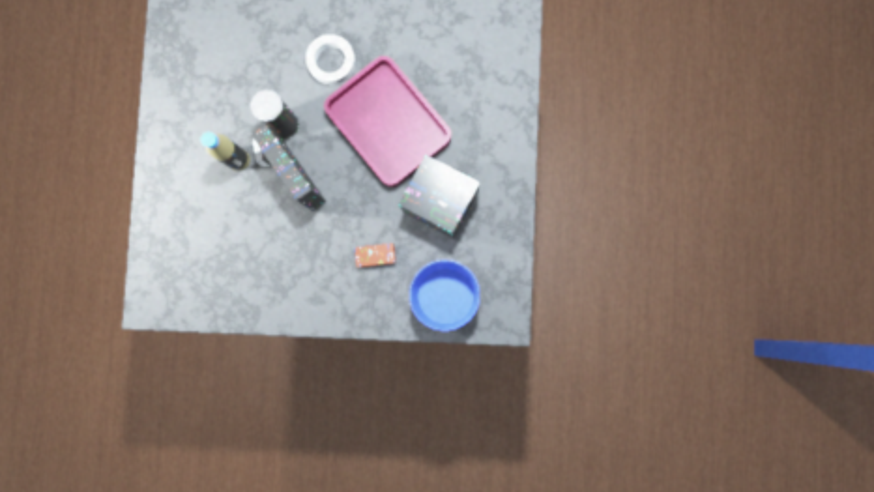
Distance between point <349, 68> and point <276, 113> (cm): 21.8
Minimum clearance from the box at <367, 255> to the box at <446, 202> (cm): 7.5
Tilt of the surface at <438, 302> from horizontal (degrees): 0
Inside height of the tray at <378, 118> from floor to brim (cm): 2.3
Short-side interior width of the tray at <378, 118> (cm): 17.7
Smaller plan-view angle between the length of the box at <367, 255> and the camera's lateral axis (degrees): 6
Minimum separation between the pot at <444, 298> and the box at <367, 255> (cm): 7.1
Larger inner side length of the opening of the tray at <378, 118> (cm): 23.8
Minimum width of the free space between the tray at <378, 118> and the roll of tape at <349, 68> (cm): 2.1
